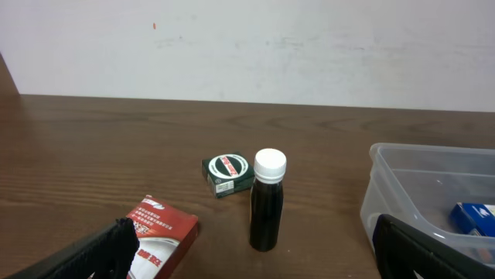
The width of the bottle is thirty-one millimetres.
